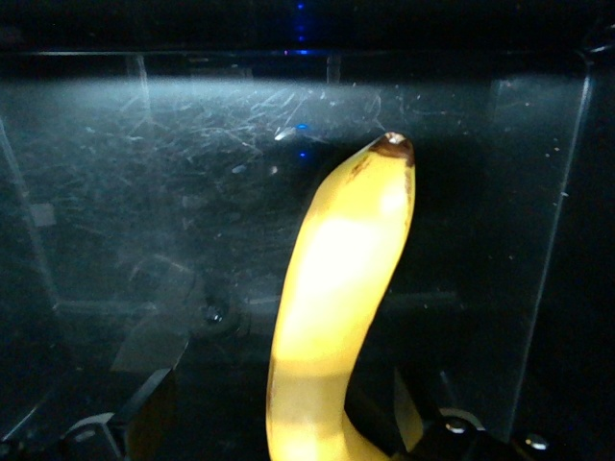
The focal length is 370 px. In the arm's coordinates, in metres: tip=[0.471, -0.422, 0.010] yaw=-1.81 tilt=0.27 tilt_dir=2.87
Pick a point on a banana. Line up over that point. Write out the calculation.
Banana: pixel (353, 232)
Where the gripper would land: (287, 375)
Error right in the image ≈ 0.025 m
Error up in the image ≈ 0.073 m
Image right, in the arm's axes = (cos(yaw), sin(yaw)) = (cos(-1.81), sin(-1.81)) = (-0.237, -0.972)
Image up, in the arm's axes = (-sin(yaw), cos(yaw)) = (0.972, -0.237)
Move = error right * image right + error up * image up = 0.025 * (-0.237, -0.972) + 0.073 * (0.972, -0.237) = (0.065, -0.042) m
Goal = tip + move = (0.471, -0.422) + (0.065, -0.042) = (0.536, -0.464) m
Distance to move = sqrt(0.065^2 + (-0.042)^2) = 0.077 m
Lined up already (within 0.02 m)? 0.077 >= 0.02, so no
